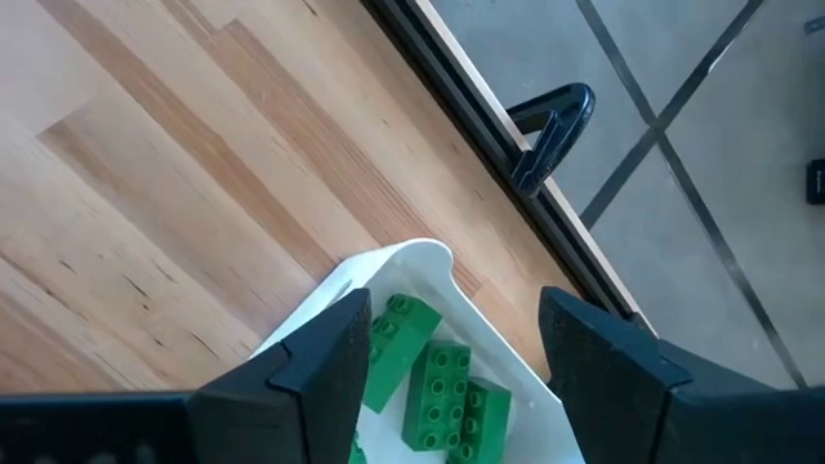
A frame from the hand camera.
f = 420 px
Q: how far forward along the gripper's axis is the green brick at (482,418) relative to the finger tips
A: Something like 10.6cm.
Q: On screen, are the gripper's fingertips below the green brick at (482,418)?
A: No.
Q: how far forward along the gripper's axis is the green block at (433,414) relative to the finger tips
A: Something like 10.4cm.
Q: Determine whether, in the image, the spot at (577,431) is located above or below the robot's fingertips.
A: In the image, the spot at (577,431) is below the robot's fingertips.
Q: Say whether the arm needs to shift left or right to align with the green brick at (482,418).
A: The answer is right.
